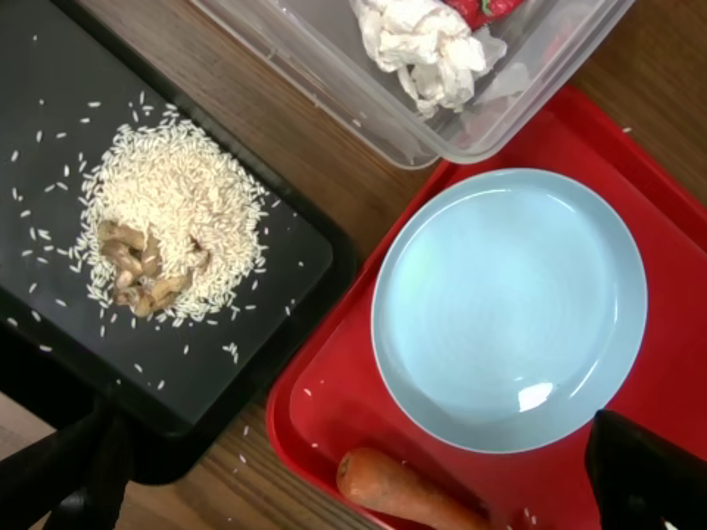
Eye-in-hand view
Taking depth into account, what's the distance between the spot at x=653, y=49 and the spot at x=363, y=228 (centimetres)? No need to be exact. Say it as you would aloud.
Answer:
twenty-three centimetres
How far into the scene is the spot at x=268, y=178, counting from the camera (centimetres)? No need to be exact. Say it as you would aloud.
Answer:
thirty centimetres
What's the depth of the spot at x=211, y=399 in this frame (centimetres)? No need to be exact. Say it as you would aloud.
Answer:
thirty-one centimetres
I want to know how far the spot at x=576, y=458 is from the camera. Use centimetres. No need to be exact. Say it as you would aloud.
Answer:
thirty-four centimetres
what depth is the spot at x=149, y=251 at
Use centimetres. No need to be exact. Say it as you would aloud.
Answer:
twenty-nine centimetres
